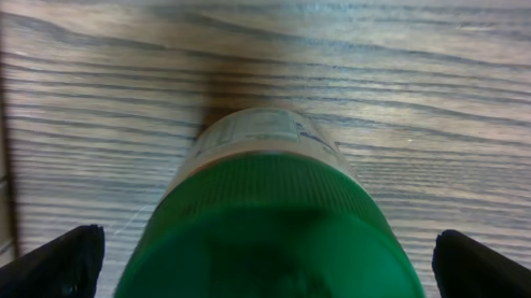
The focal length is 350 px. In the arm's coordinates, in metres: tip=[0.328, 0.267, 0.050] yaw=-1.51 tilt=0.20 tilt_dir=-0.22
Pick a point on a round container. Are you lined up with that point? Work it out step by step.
Round container: pixel (267, 239)
Spot straight below the gripper: (261, 168)
Error right in the image ~ -0.001 m
Error up in the image ~ 0.018 m, ignoring height (the point only appears below the landing spot because of the viewpoint)
Image right, in the arm's axes = (cos(yaw), sin(yaw)) = (cos(-1.51), sin(-1.51)) = (0.061, -0.998)
Image up, in the arm's axes = (-sin(yaw), cos(yaw)) = (0.998, 0.061)
Move = error right * image right + error up * image up = -0.001 * (0.061, -0.998) + 0.018 * (0.998, 0.061) = (0.018, 0.002) m
New position = tip + move = (0.328, 0.267) + (0.018, 0.002) = (0.346, 0.269) m
Length of the move = sqrt(0.018**2 + 0.002**2) = 0.018 m
Lined up (within 0.02 m)? 0.018 < 0.02, so yes
